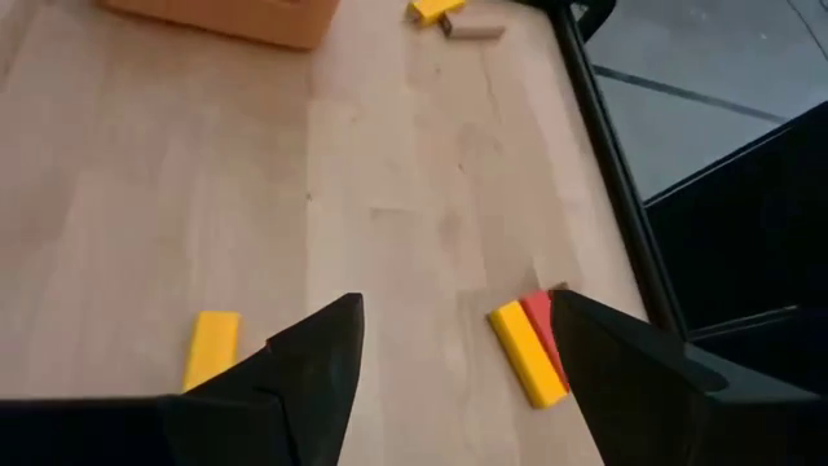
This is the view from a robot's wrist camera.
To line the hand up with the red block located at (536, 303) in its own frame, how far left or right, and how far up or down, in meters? In the end effector's frame, pointing the fingers straight at the red block located at (536, 303) calls for a shift of 0.081 m right and 0.105 m down.
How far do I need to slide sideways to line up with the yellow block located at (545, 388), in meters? For the yellow block located at (545, 388): 0.080 m right.
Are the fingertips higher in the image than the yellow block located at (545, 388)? Yep.
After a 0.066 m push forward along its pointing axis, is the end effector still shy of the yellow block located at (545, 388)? yep
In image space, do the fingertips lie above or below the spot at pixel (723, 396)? The fingertips appear above the spot at pixel (723, 396) in the photo.
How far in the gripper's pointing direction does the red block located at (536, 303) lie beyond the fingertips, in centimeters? About 18.7 cm, forward only.
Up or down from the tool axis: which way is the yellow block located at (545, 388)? In the gripper frame, pointing straight at the yellow block located at (545, 388) requires the gripper to move down.
